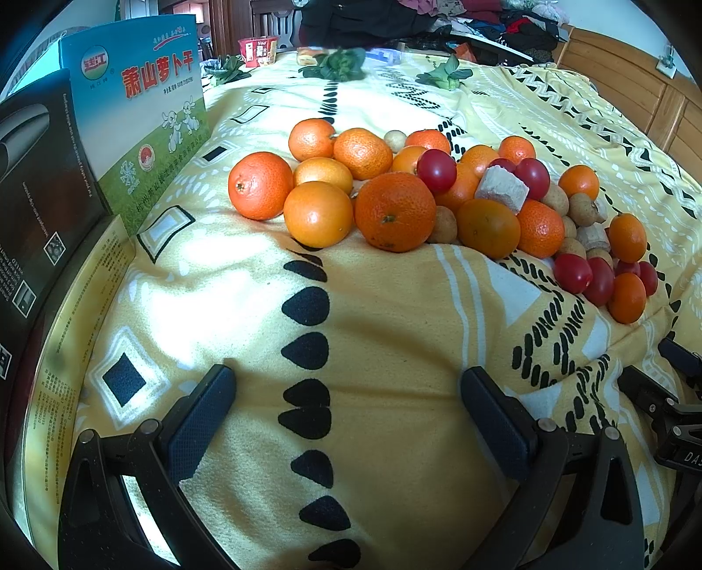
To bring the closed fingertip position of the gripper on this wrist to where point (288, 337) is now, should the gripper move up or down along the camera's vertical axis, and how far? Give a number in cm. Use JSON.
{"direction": "up", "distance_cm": 1.9}

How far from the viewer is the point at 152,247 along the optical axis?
0.123 m

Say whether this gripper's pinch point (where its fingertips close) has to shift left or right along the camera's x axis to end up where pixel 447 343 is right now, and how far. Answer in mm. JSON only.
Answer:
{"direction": "right", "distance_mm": 39}

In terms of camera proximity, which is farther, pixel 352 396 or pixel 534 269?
pixel 534 269

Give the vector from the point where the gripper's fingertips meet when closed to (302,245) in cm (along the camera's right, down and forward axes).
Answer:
(-2.4, -5.8, 0.2)

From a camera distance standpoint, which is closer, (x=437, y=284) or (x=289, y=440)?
(x=289, y=440)

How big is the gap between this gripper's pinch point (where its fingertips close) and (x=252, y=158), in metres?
0.123

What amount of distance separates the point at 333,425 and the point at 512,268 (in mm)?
129

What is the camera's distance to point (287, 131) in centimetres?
21.0

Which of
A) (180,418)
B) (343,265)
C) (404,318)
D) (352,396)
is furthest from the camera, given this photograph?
(343,265)

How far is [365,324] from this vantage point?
0.323 ft

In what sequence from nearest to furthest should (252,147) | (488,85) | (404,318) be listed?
(404,318)
(252,147)
(488,85)

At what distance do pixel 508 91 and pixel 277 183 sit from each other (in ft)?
2.742

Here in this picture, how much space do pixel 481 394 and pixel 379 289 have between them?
0.060 metres

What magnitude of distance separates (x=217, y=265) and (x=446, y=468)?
0.405 ft

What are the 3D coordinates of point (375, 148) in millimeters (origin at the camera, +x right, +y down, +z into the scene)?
(17, -98, 165)

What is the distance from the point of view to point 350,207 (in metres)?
0.127

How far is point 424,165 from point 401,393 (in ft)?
0.416

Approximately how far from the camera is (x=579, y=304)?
0.117 meters

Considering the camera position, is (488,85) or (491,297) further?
(488,85)

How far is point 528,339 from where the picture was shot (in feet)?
0.330

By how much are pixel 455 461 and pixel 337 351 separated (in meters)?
0.057

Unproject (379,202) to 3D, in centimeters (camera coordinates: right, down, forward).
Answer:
(1.4, -4.2, 12.2)

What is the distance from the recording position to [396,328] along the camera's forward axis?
0.100 m

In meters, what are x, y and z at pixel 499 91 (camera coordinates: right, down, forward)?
(0.416, -0.562, 0.513)

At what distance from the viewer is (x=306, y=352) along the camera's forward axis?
0.301 feet

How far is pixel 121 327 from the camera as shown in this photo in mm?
89
